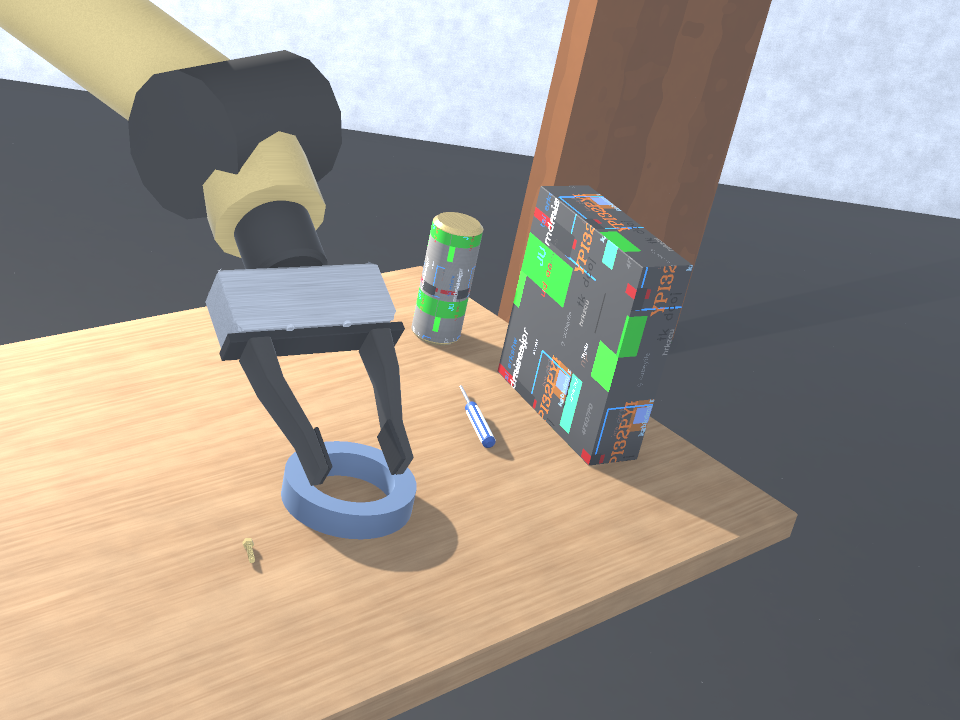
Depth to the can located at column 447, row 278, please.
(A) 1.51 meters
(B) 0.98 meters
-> (A)
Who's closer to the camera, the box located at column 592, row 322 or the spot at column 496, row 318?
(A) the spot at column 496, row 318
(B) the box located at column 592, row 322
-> (B)
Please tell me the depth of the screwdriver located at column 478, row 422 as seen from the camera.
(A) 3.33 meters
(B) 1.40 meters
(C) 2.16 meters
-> (B)
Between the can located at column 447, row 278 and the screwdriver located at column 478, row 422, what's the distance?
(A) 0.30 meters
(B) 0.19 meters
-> (B)
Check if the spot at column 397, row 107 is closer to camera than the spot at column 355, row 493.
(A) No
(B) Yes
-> (A)
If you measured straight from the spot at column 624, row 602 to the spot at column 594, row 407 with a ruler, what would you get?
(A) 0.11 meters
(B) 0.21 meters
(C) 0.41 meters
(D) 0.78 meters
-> (B)
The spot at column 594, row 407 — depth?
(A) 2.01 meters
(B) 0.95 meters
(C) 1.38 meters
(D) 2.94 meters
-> (C)
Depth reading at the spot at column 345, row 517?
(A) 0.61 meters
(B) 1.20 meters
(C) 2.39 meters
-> (B)
